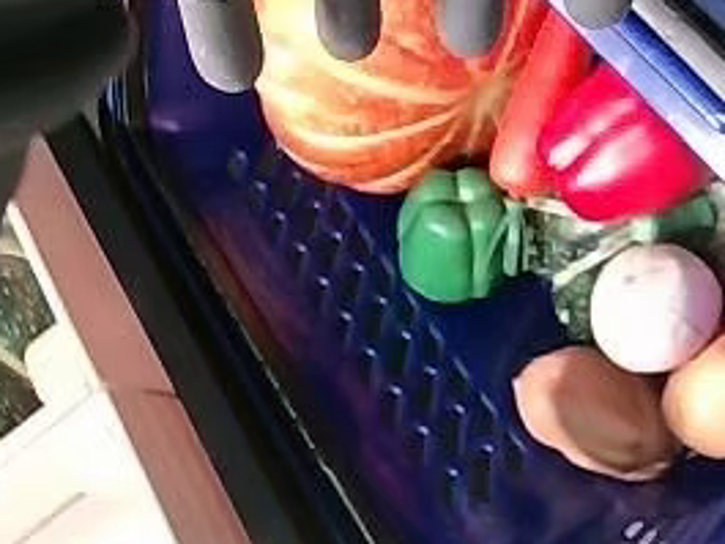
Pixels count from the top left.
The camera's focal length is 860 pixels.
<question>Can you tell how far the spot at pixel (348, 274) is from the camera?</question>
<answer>53.5 cm</answer>
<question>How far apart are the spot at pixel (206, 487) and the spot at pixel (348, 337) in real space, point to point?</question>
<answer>12.8 cm</answer>
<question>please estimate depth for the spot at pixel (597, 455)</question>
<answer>47.1 cm</answer>
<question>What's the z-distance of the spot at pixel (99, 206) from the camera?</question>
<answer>50.4 cm</answer>
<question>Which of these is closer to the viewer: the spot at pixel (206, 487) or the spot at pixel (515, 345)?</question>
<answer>the spot at pixel (206, 487)</answer>
